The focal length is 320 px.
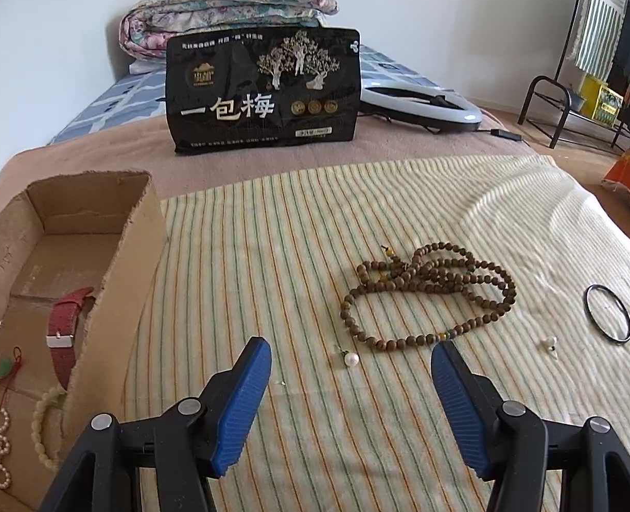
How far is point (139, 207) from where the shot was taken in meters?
0.183

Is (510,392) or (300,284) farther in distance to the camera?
(300,284)

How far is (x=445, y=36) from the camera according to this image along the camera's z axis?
4.463 feet

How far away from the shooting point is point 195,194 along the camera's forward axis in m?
0.291

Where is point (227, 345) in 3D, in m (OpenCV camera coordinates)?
(-0.055, 0.054, 0.187)

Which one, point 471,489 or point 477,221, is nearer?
point 471,489

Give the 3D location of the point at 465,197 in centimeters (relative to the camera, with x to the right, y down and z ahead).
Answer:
(16.0, -6.4, 30.9)

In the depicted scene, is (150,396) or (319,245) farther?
(319,245)

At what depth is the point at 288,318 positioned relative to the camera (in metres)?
0.203

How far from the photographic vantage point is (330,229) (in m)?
0.265

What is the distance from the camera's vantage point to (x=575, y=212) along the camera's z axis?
0.310 m

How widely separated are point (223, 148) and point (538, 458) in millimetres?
399

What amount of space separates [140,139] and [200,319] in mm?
348

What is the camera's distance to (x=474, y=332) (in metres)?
0.196

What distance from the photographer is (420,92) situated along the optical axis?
1.866 ft

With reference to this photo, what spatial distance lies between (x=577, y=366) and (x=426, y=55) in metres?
1.815

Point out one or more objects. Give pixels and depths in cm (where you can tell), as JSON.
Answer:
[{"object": "red watch strap", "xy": [67, 331]}, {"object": "striped blanket", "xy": [347, 454], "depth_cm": 14.3}, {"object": "cream bead bracelet", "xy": [46, 418]}, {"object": "red cord pendant", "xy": [0, 367]}]

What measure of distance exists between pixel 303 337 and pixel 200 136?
0.281 m
